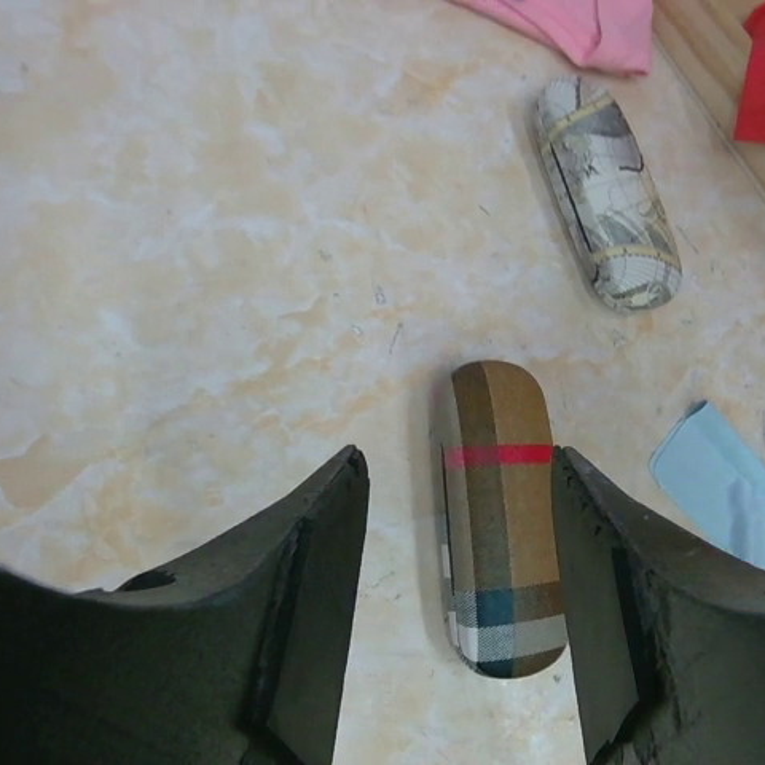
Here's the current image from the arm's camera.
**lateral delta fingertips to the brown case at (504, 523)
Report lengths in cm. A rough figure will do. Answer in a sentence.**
Centering the tool tip on the brown case at (504, 523) calls for a sideways translation of 2 cm to the right.

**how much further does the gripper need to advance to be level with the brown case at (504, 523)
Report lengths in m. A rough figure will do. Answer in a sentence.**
Looking down the gripper's axis, the fingertips are behind the brown case at (504, 523) by 0.06 m.

